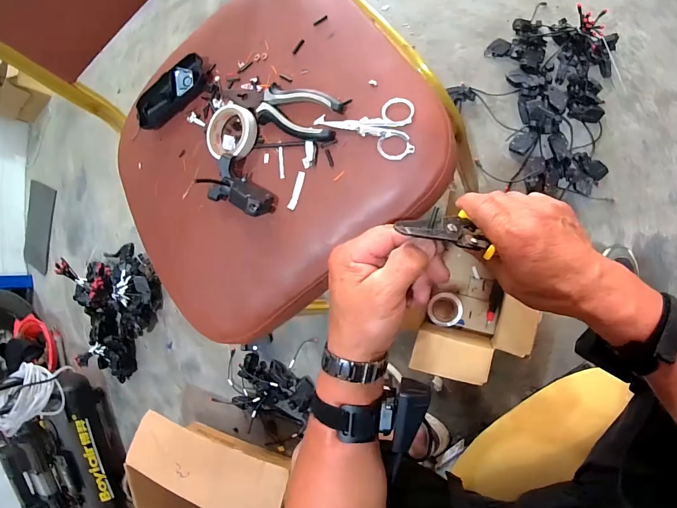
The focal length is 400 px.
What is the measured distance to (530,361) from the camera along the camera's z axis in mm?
719

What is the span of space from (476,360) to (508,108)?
521 mm

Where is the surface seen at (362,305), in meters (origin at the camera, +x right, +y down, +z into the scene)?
(0.017, 0.038, 0.292)

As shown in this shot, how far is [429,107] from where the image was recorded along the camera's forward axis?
13.98 inches

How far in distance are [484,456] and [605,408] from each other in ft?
0.62

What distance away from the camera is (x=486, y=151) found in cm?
76.4

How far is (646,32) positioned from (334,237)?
89.5cm

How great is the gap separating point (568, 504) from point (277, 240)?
0.47 metres

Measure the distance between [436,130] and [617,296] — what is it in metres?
0.22

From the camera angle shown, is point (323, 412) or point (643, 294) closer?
point (643, 294)

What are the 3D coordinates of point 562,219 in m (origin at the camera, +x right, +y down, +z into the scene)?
(0.179, -0.026, 0.281)

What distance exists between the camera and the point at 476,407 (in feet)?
2.42

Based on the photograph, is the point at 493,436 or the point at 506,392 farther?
the point at 506,392

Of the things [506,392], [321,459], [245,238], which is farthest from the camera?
[506,392]

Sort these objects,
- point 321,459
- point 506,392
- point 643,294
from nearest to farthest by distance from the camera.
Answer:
point 643,294 < point 321,459 < point 506,392

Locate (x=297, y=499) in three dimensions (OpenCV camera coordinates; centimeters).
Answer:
(-5.1, 22.5, 31.8)

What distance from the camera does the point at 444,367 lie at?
0.66m

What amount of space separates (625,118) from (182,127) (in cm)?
83.9

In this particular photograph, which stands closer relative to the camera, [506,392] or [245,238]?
[245,238]

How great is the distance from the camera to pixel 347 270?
0.986 ft

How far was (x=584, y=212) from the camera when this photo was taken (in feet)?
2.24

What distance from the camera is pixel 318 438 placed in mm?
320

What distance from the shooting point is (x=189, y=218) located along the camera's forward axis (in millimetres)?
429
